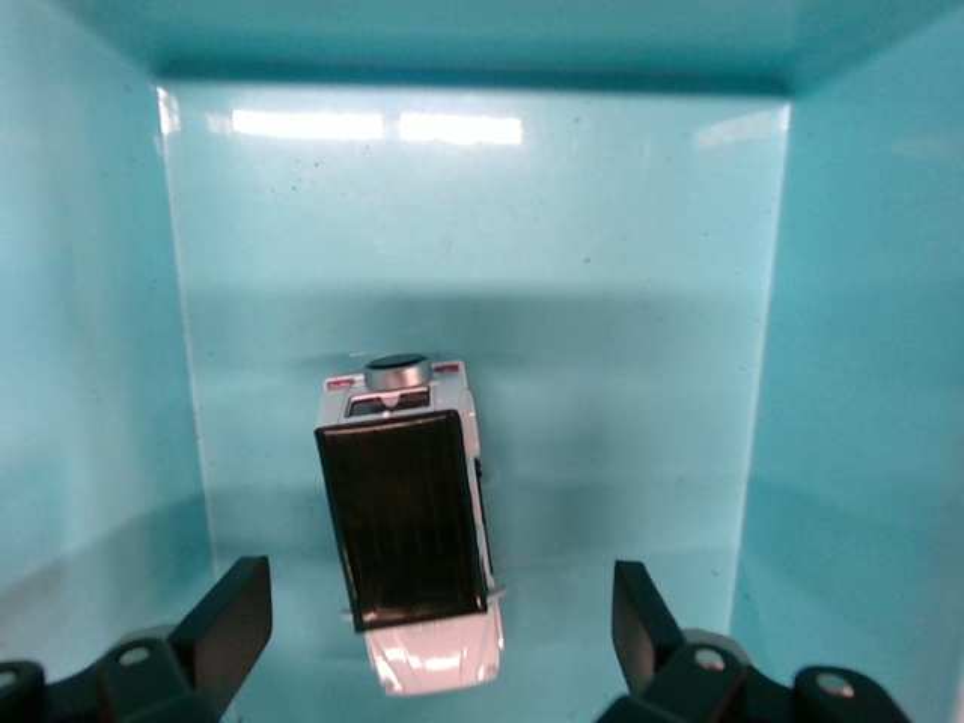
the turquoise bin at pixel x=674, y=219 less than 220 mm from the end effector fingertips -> yes
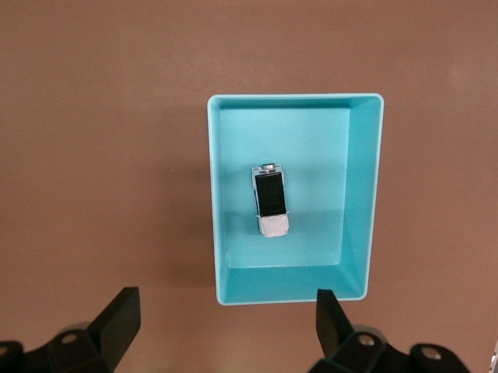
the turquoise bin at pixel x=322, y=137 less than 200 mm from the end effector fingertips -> no
